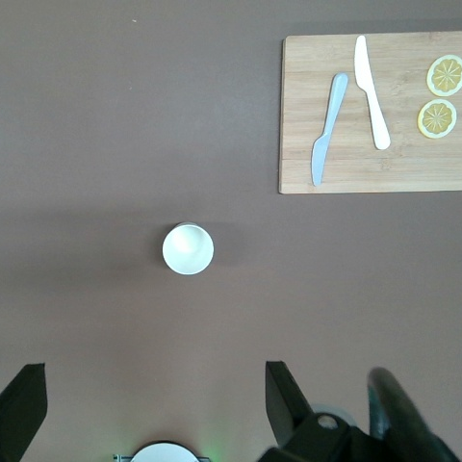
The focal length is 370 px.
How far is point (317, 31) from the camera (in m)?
0.567
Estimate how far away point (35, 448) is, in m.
0.726
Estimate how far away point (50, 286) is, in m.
0.656
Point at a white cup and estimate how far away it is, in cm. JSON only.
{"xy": [188, 244], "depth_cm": 59.5}
